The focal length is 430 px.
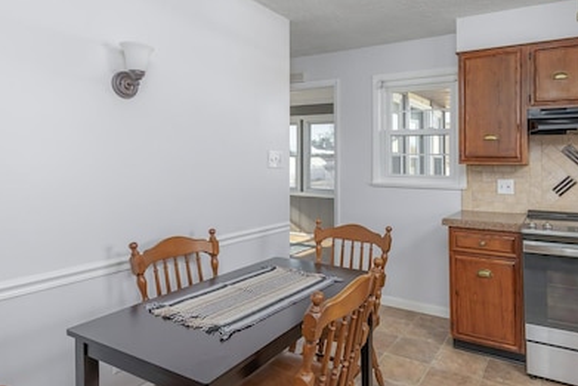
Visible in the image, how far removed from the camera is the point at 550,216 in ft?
9.85

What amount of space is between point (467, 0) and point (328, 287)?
227 centimetres

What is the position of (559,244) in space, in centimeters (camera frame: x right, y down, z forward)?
(164, 32, 248)

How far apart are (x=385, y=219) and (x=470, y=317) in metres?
1.30

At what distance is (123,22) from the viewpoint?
87.0 inches

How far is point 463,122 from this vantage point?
320 cm

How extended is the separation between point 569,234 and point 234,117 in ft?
7.20

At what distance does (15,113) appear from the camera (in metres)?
1.81

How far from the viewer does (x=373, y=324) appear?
2.01m

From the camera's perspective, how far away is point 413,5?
307cm

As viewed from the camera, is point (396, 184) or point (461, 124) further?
point (396, 184)

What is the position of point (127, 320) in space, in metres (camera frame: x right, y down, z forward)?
(-0.61, 0.49, 1.63)

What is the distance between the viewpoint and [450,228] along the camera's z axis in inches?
118

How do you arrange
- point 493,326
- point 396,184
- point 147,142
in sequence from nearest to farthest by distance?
point 147,142, point 493,326, point 396,184

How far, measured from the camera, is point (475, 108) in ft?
10.3

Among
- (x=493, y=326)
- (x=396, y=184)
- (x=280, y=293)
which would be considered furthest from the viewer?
(x=396, y=184)

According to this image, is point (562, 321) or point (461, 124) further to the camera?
point (461, 124)

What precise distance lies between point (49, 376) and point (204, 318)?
0.84 meters

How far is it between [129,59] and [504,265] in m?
2.53

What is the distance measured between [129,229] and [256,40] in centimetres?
161

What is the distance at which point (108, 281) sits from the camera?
2112 mm

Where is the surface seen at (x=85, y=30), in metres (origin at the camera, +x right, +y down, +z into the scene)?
(-0.91, -0.72, 2.06)

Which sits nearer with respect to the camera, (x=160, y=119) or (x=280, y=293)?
(x=280, y=293)
